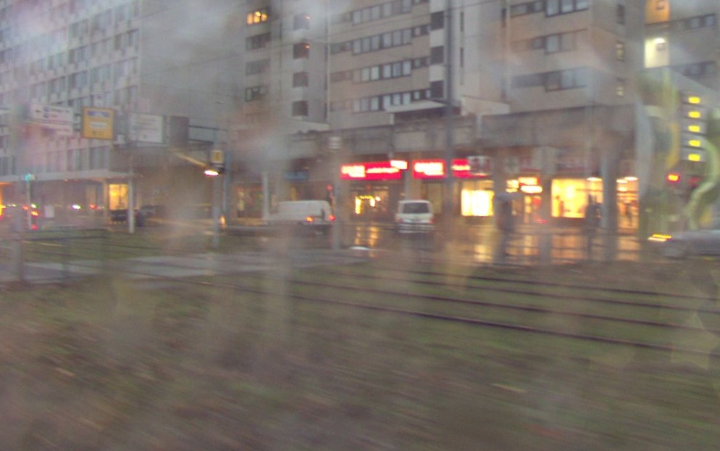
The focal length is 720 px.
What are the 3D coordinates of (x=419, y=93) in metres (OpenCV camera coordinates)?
(5.26, -11.15, 62.27)

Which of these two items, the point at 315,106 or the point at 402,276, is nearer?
the point at 402,276

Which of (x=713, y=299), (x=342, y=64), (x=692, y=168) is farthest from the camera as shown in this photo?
(x=342, y=64)

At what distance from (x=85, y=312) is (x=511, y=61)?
48.7m

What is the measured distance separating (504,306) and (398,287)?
10.9 feet

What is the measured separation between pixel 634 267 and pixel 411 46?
157 feet

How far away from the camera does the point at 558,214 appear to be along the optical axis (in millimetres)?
46264

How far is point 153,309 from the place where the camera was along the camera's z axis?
448 inches

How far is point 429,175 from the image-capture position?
4623cm

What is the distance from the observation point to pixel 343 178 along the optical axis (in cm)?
5241

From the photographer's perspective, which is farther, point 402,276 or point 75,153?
point 75,153

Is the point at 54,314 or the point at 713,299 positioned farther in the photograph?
the point at 713,299

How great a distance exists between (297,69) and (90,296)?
60.0 metres

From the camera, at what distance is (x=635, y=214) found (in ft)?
138

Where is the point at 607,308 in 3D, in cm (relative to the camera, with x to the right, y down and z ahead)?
(385, 127, 1099)

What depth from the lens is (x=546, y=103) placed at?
52.7 metres

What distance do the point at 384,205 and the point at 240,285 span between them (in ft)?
142

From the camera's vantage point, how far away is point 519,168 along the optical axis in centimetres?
4114

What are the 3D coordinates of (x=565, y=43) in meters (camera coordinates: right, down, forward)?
(15.84, -13.61, 53.85)

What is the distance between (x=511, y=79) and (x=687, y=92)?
917 inches

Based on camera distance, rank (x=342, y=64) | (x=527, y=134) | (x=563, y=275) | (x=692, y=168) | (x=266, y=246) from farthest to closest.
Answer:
(x=342, y=64)
(x=527, y=134)
(x=692, y=168)
(x=266, y=246)
(x=563, y=275)

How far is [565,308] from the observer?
11.0 metres

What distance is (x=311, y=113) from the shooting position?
2804 inches
